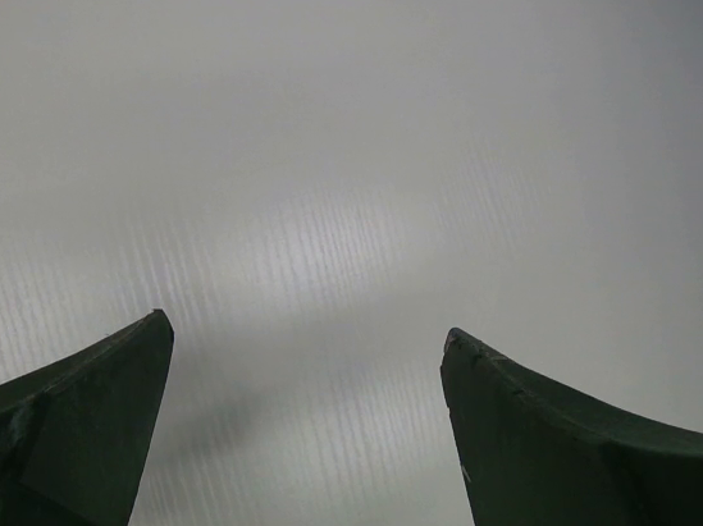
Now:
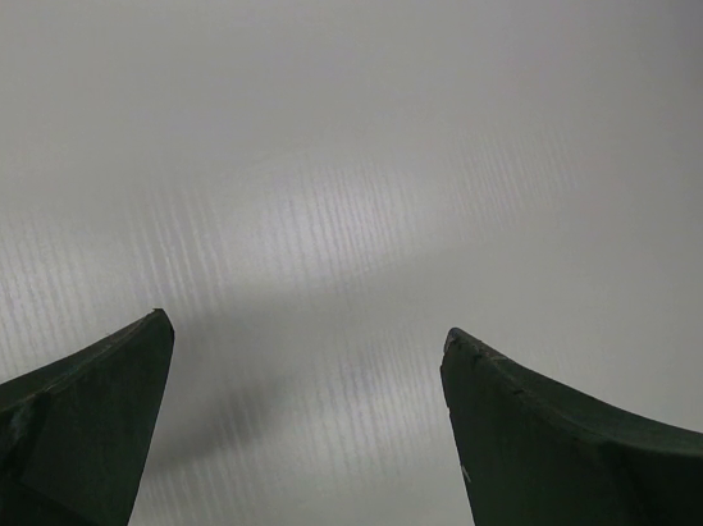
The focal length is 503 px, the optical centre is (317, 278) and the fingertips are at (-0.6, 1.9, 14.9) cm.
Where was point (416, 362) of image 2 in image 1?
[405, 375]
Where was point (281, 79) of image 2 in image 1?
[271, 107]
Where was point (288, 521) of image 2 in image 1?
[282, 525]
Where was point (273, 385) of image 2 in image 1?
[265, 394]
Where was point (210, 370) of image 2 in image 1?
[203, 378]
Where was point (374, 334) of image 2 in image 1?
[363, 347]
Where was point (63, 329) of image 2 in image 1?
[67, 331]
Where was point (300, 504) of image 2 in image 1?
[293, 509]
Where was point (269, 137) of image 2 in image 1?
[260, 159]
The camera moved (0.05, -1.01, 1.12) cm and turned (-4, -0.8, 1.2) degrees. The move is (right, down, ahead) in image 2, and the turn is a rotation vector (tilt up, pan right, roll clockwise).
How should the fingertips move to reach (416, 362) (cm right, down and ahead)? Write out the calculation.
Same point in image 1: (405, 375)
Lens distortion: small
Without the rotation = (405, 375) rotated by (4, 0.8, -1.2) degrees = (413, 337)
Disparity in y = 337 - 362 = -25 px
Pixels from centre = 337 - 278 = 59 px
Depth = (focal length · move down - pixels from centre · move ahead) / disparity = (503 · (-1.01) - 59 · 1.12) / (-25) = (-508.03 - 66.08) / (-25) = -574.11 / (-25) = 23.0 cm
Right of the camera = (x - centre x) · depth / focal length = (416 - 317) · 23.0 / 503 = 4.5 cm
Down from the camera = (y - centre y) · depth / focal length = (362 - 278) · 23.0 / 503 = 3.8 cm
From the fingertips = (right, down, depth) - fingertips = (4.5, 3.8, 23.0) - (-0.6, 1.9, 14.9) = (5.1, 1.9, 8.1) cm
Would closing now pinch that exact spot? no
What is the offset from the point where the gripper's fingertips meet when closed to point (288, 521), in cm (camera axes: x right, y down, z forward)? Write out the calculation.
Same point in image 1: (282, 525)
Lens distortion: small
Without the rotation = (282, 525) rotated by (4, 0.8, -1.2) degrees = (295, 483)
Disparity in y = 483 - 521 = -38 px
Pixels from centre = 483 - 278 = 205 px
Depth = (focal length · move down - pixels from centre · move ahead) / disparity = (503 · (-1.01) - 205 · 1.12) / (-38) = (-508.03 - 229.6) / (-38) = -737.63 / (-38) = 19.4 cm
Right of the camera = (x - centre x) · depth / focal length = (288 - 317) · 19.4 / 503 = -1.1 cm
Down from the camera = (y - centre y) · depth / focal length = (521 - 278) · 19.4 / 503 = 9.4 cm
From the fingertips = (right, down, depth) - fingertips = (-1.1, 9.4, 19.4) - (-0.6, 1.9, 14.9) = (-0.5, 7.5, 4.5) cm
Would closing now pinch that exact spot? no
